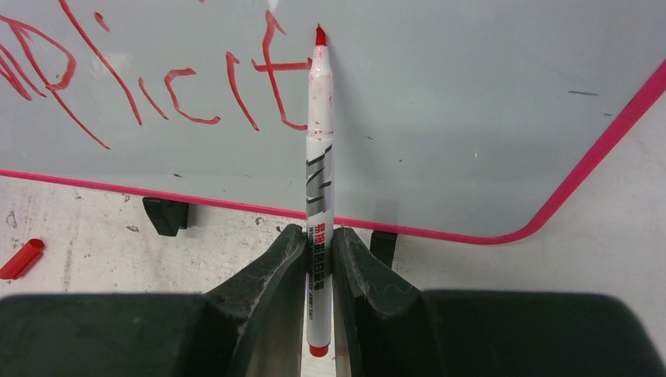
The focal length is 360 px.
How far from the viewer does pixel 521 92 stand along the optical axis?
0.361 feet

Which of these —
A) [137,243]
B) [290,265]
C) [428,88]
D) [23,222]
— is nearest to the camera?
[290,265]

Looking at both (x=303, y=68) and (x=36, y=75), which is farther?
(x=36, y=75)

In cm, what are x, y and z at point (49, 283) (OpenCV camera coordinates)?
(-22.7, 7.6, 27.6)

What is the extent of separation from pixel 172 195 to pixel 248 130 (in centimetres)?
8.2

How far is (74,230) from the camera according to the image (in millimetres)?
271

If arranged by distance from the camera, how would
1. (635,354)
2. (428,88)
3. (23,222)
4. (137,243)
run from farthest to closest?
(23,222)
(137,243)
(428,88)
(635,354)

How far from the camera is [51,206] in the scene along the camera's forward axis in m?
0.28

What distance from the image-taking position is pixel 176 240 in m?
0.25

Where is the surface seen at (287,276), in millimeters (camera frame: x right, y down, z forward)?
(-11, 22, 88)

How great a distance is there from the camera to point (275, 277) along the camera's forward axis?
0.09 meters

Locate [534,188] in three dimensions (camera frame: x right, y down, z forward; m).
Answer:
(0.080, 0.000, 0.141)

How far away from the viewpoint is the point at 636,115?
108 millimetres

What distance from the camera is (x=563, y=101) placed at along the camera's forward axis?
0.356 ft

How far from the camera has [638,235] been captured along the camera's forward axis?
185 millimetres

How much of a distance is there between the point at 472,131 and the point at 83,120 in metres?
0.18

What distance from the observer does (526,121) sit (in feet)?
0.38

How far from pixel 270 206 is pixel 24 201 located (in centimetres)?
23.6

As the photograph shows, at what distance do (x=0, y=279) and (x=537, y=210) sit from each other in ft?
1.30

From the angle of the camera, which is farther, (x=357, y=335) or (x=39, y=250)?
(x=39, y=250)

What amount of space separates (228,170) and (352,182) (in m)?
0.06

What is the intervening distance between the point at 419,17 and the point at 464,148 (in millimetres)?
52

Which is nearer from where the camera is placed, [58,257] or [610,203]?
[610,203]
